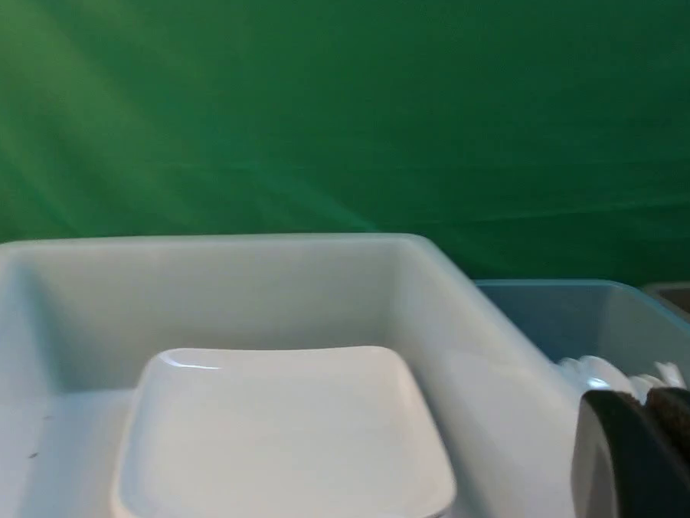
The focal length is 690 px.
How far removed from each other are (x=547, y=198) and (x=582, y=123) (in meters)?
0.082

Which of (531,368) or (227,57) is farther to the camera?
(227,57)

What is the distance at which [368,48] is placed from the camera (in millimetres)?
628

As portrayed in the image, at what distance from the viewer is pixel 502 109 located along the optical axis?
0.673m

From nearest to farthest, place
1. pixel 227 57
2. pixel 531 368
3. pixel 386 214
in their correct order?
1. pixel 531 368
2. pixel 227 57
3. pixel 386 214

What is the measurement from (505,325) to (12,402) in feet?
1.242

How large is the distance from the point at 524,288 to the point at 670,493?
66.6cm

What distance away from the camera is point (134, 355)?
0.659 metres

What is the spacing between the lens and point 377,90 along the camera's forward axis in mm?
643

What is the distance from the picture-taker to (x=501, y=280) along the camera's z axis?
74.0 centimetres

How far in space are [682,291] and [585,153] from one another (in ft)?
0.652

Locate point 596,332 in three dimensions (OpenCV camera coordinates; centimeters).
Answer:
(27.3, 8.0, 74.6)

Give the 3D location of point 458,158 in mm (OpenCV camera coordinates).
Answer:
(112, -100, 682)

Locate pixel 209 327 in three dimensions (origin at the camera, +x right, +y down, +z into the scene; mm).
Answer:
(-129, 66, 665)

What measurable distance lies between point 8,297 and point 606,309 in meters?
0.578

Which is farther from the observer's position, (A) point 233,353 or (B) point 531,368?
(A) point 233,353

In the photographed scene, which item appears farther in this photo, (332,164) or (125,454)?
(332,164)

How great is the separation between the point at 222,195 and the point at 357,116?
14.7 centimetres

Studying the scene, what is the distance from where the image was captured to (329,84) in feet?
2.077

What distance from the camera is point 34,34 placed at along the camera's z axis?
573 mm

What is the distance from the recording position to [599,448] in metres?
0.102

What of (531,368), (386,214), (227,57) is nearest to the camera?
(531,368)

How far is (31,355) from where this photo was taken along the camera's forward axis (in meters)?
0.604
